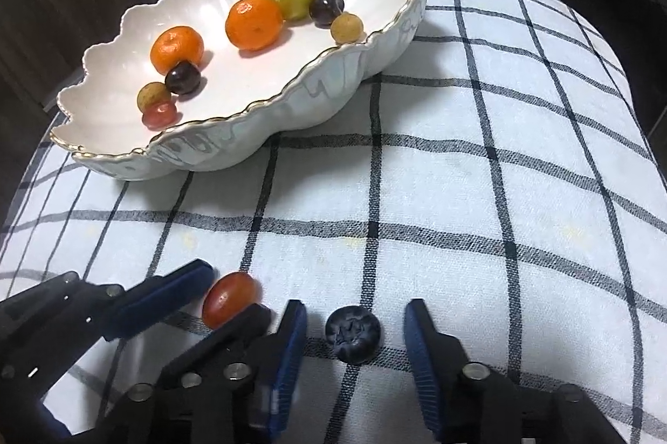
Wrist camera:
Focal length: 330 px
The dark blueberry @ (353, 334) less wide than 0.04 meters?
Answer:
yes
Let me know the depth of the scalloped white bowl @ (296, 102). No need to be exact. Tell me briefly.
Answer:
Approximately 0.12 meters.
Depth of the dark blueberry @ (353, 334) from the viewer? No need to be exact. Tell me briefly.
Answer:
Close to 0.11 meters.
